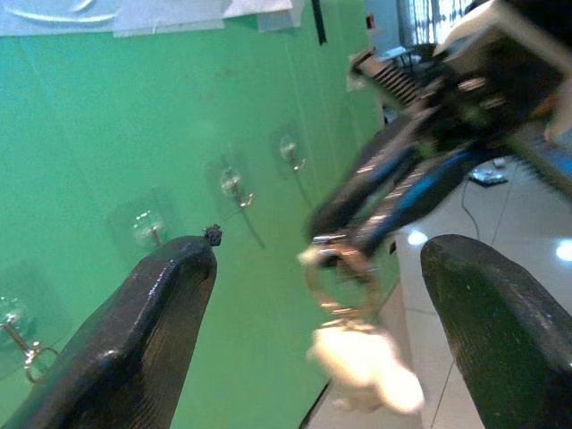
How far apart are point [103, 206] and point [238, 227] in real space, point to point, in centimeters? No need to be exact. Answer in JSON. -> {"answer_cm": 13}
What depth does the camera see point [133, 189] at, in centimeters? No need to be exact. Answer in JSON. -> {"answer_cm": 26}
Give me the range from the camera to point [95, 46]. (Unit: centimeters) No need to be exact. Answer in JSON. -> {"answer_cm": 23}
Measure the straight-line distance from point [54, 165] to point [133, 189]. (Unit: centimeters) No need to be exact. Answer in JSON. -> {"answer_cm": 5}
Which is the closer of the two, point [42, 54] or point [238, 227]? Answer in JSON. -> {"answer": "point [42, 54]"}
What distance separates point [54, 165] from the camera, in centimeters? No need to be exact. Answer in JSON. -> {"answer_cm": 22}
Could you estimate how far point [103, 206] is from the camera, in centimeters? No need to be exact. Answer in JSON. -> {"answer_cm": 24}
